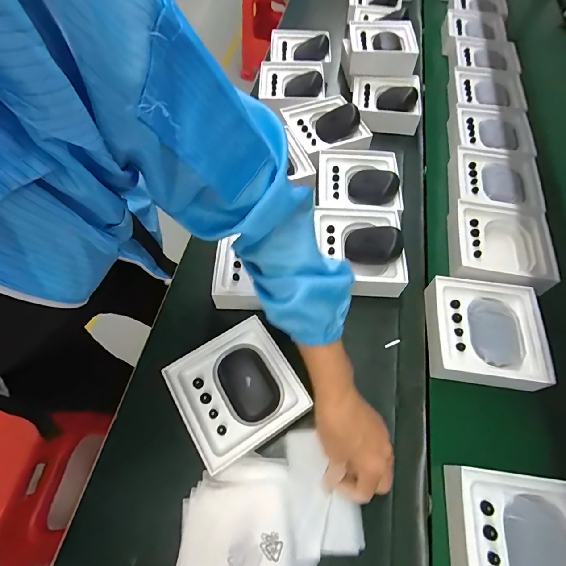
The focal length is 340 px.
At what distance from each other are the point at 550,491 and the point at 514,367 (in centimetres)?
13.4

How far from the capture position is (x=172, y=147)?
0.23 m

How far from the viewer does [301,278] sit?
32.5 centimetres

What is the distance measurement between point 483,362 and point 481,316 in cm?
6.2

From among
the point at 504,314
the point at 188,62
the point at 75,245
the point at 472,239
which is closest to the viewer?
the point at 188,62

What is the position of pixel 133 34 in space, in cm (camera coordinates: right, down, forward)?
(-7.2, -12.1, 16.2)

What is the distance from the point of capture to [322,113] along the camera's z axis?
2.229ft

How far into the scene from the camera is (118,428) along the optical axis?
0.54 m

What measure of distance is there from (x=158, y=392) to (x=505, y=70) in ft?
3.20

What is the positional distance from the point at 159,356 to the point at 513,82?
930 mm

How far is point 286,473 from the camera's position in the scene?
40.5 centimetres

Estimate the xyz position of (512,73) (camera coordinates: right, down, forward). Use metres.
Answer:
(0.513, -0.469, 0.752)

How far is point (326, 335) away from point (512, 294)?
1.040 feet

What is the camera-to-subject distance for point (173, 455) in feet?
1.79

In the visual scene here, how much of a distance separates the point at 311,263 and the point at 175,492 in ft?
1.40

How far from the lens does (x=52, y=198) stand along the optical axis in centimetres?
20.1

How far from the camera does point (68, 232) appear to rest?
21.9cm

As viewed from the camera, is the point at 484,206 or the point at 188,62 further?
the point at 484,206

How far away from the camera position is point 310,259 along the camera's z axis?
0.33 metres

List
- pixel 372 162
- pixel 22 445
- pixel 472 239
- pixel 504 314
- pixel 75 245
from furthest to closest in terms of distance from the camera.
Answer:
pixel 22 445 → pixel 372 162 → pixel 472 239 → pixel 504 314 → pixel 75 245

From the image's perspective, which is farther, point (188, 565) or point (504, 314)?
point (504, 314)

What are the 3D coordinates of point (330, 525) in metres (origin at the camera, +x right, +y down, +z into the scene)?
(0.051, 0.260, 0.377)

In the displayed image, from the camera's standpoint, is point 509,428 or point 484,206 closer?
point 509,428
